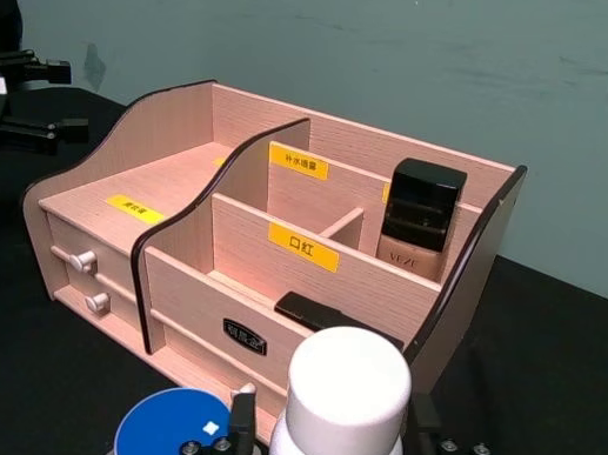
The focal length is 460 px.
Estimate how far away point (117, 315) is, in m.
0.339
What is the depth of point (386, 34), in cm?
46.2
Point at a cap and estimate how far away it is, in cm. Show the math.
Pixel: (425, 187)
Edges: (408, 242), (433, 164)
Size in pixels = √((433 - 408)² + (242 - 164)²) = 82 px
True size ≈ 4.5 cm
Depth = focal length × true size / size in pixels = 460 × 4.5 / 82 = 25.2 cm
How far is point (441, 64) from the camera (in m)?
0.441
